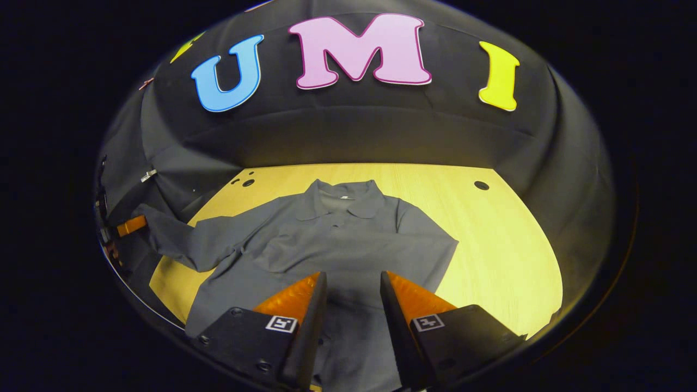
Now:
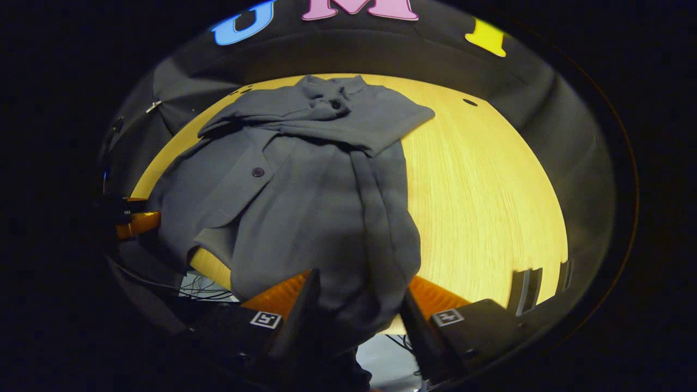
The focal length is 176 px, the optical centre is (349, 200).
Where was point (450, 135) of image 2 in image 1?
[474, 261]
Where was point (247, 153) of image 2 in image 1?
hidden
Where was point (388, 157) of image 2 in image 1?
hidden
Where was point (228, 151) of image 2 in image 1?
hidden
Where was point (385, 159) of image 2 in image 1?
hidden
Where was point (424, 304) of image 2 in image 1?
on the gripper
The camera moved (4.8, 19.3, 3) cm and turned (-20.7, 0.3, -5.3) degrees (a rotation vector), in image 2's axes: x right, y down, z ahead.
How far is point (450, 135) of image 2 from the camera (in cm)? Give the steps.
In image 1: (474, 261)
Lens distortion: too large to triangulate
Depth ≈ 26.4 cm
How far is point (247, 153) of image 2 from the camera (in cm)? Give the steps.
In image 1: hidden, so can't triangulate
Depth ≈ 22.6 cm
